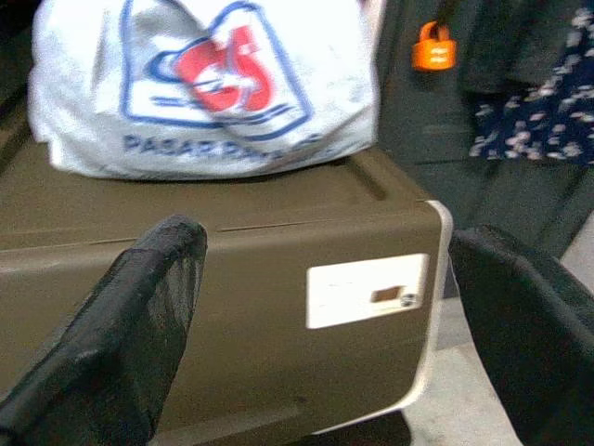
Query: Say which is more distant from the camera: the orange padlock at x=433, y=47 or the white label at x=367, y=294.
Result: orange padlock
